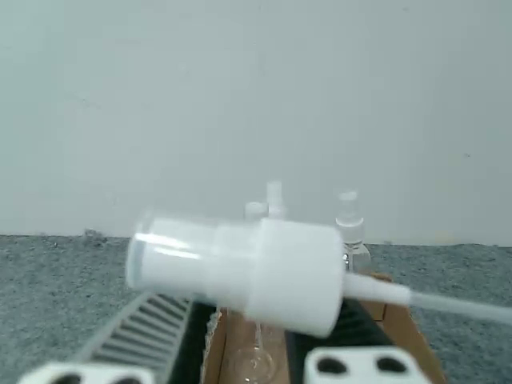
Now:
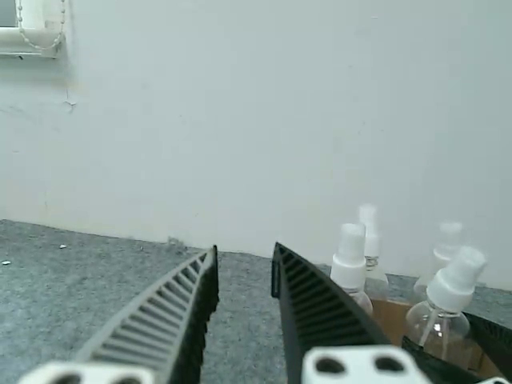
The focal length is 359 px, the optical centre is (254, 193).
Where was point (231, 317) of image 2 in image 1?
hidden
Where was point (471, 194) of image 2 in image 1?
[373, 161]
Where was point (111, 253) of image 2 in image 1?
[20, 253]
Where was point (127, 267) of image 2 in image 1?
[40, 266]
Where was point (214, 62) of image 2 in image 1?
[113, 41]
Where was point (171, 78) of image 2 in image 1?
[67, 59]
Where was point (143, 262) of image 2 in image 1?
[58, 258]
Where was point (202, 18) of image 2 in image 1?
out of view
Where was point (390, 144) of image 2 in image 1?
[300, 119]
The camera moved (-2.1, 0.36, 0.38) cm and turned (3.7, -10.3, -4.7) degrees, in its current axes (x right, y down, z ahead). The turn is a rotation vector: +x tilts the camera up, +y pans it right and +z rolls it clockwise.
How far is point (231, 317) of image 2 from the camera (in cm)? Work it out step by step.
Match in image 1: hidden, so can't triangulate
Depth ≈ 37.9 cm
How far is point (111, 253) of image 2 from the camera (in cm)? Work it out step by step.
Match in image 1: (20, 253)
Lens distortion: small
With the camera's turn undone = (20, 253) rotated by (-3.7, 10.3, 4.7) degrees = (97, 255)
Shift in x = 97 − 111 = -14 px
Pixels from centre = 97 − 254 = -157 px
Depth = (focal length × move right − pixels from centre × move ahead) ÷ shift = (359 × (-2.1) − (-157) × 0.38) ÷ (-14) = (-753.9 − (-59.66)) ÷ (-14) = -694.24 ÷ (-14) = 49.6 cm
